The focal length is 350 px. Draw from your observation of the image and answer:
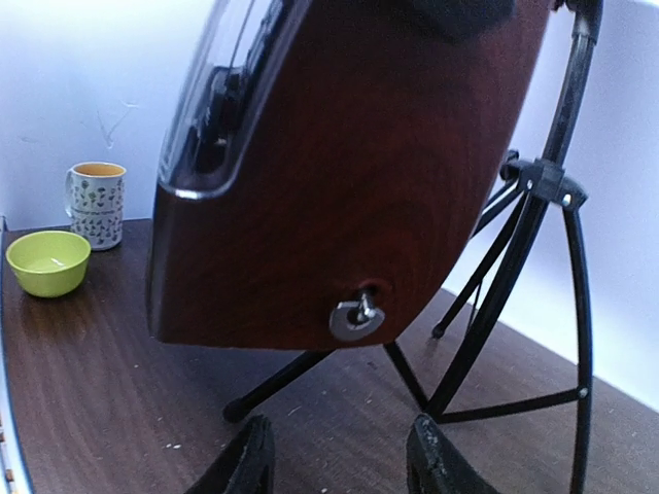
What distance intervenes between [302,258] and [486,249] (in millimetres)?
640

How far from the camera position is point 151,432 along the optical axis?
0.765 ft

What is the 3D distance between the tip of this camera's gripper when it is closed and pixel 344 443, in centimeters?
23.2

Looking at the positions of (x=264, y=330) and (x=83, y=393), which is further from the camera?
(x=83, y=393)

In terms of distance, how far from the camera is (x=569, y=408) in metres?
0.389

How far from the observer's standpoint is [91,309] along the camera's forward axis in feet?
1.110

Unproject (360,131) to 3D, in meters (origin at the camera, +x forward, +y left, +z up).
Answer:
(0.067, -0.005, 0.023)

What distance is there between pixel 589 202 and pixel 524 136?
17.6 cm

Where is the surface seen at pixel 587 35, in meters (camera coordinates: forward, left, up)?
(0.183, -0.192, 0.159)

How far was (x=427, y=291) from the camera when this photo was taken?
0.112 m

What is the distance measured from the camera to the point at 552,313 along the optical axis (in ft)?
1.850

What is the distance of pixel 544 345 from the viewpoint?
1.832 feet

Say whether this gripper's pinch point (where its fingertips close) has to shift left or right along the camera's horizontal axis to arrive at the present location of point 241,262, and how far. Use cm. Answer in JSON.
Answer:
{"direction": "left", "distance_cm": 2.5}

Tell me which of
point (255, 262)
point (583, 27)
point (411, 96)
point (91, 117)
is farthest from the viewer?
point (91, 117)

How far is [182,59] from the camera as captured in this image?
1.886 ft

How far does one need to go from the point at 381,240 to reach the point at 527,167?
0.187m

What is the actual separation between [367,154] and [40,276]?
1.315 feet

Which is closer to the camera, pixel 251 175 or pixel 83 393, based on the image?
pixel 251 175

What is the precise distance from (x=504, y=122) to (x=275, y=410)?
0.311 m

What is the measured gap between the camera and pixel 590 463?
0.946 feet

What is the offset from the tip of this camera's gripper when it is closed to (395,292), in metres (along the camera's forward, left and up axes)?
(0.015, -0.017, 0.040)

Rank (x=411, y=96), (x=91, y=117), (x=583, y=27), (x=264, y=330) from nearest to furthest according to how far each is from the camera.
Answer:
(x=411, y=96) → (x=264, y=330) → (x=583, y=27) → (x=91, y=117)

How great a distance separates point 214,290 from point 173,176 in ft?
0.112

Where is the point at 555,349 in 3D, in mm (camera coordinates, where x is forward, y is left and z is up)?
(552, -419, -199)

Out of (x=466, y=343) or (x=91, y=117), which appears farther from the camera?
(x=91, y=117)

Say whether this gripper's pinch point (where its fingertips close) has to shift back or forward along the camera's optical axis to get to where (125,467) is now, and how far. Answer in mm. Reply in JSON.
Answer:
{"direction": "forward", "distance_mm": 101}

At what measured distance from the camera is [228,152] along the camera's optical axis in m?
0.066
